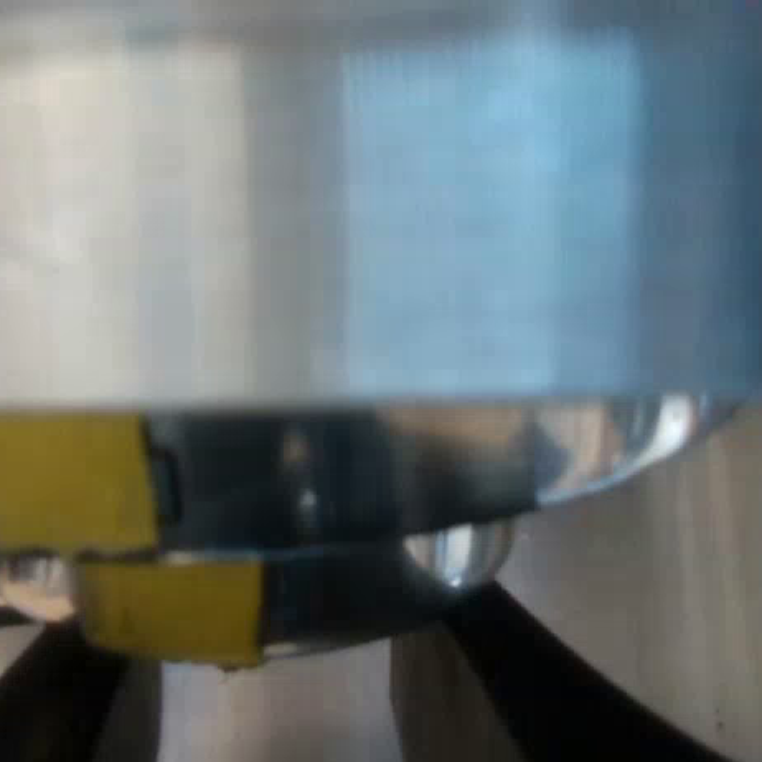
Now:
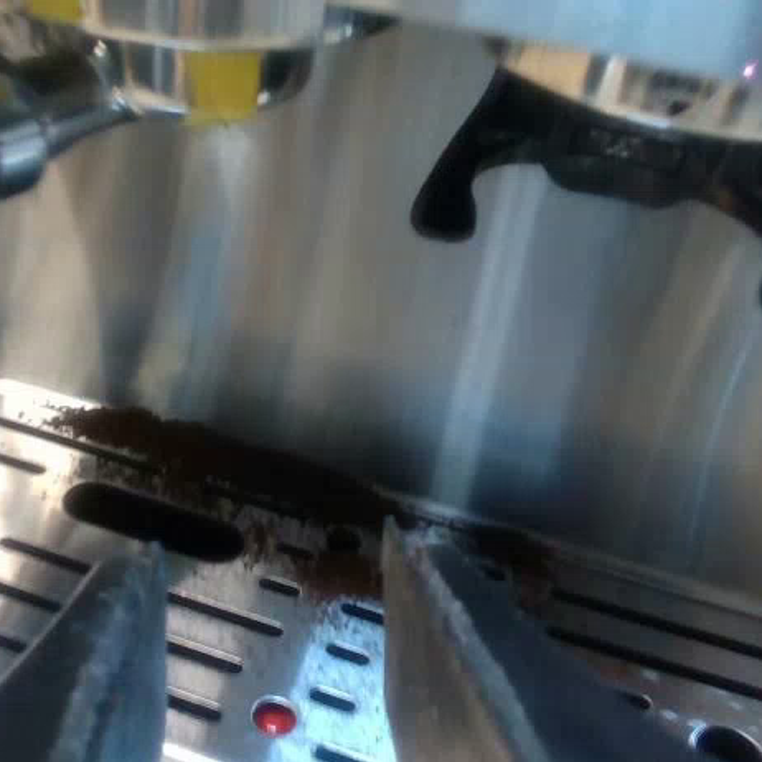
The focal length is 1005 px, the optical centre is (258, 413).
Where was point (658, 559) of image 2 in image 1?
out of view
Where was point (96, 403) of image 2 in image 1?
out of view
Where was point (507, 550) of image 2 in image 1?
out of view
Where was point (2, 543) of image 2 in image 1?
out of view
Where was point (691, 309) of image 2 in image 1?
out of view
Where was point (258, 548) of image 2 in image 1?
out of view
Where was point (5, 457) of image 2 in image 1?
out of view
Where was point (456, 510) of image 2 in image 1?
out of view
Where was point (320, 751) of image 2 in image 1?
out of view
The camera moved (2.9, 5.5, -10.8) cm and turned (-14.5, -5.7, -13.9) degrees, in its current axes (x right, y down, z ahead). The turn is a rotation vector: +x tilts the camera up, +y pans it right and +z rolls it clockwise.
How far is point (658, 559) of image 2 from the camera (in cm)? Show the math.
In image 1: out of view, so can't triangulate
Depth by eye ≈ 31.6 cm
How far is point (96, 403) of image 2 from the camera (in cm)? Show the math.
In image 1: out of view, so can't triangulate
Depth by eye ≈ 34.2 cm
